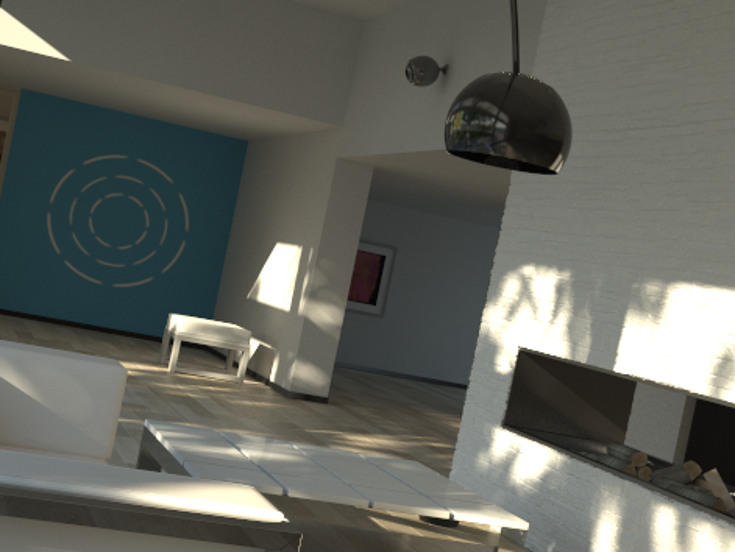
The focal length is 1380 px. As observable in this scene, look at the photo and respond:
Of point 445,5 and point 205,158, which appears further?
point 205,158

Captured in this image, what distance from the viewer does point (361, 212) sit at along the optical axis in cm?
1114

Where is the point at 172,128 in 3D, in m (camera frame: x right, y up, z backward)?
(-1.96, 1.48, -14.09)

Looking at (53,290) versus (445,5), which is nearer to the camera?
(445,5)

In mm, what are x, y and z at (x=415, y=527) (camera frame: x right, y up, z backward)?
(170, -885, -4831)

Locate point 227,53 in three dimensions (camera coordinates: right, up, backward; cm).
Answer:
(-107, 170, -1074)

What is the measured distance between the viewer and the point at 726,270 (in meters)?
5.09

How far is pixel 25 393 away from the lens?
4081mm

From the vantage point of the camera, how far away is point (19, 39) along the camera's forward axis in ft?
33.8

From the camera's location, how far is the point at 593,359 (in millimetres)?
5944

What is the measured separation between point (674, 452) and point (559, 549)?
3.36 meters

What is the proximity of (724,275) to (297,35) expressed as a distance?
20.9ft

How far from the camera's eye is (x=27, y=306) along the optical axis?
13.8 metres

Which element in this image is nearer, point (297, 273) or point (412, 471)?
point (412, 471)

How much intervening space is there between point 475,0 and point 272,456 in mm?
4248

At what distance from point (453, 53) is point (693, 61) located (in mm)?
3419

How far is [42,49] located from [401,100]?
2.72 meters

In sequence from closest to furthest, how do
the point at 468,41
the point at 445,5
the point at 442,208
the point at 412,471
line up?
the point at 412,471 < the point at 468,41 < the point at 445,5 < the point at 442,208

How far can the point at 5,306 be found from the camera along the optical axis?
13704mm

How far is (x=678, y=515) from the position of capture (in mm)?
5076

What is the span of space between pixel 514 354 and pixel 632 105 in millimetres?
1396

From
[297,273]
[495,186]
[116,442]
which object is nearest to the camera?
[116,442]

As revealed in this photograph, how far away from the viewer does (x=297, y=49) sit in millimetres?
10906
